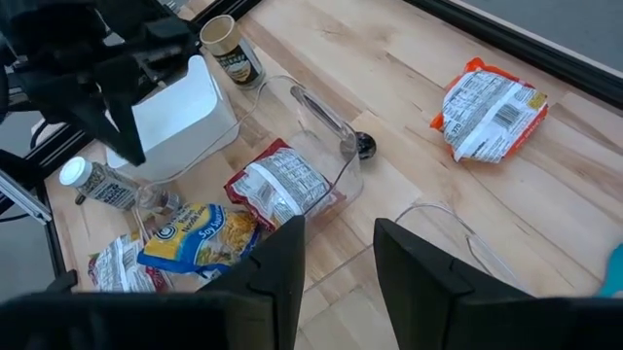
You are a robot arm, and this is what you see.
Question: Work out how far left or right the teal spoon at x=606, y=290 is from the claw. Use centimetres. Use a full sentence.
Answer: The side-to-side move that centers the gripper on the teal spoon at x=606, y=290 is 27.1 cm right.

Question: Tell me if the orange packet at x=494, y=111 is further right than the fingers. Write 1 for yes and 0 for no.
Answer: 1

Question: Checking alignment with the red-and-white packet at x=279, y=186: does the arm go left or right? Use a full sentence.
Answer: To grasp the red-and-white packet at x=279, y=186, the jaws have to slide left.

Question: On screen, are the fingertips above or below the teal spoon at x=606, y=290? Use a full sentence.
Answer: The fingertips appear above the teal spoon at x=606, y=290 in the picture.

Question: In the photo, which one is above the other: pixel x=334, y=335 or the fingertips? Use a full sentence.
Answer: In the photo, the fingertips are above pixel x=334, y=335.

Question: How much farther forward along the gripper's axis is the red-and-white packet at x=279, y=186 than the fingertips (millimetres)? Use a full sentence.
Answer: The along-axis distance from the fingertips to the red-and-white packet at x=279, y=186 works out to 272 mm.

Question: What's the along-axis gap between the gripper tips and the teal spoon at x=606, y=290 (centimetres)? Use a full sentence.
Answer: Depth-wise, along the approach, the teal spoon at x=606, y=290 lies in front of the fingers by 14.7 cm.

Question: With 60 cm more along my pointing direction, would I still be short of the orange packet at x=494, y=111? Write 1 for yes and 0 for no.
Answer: 0

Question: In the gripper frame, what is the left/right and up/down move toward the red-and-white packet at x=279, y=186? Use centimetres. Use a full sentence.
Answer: To center the red-and-white packet at x=279, y=186 on the tool axis, the gripper moves 5.2 cm left and 9.5 cm down.

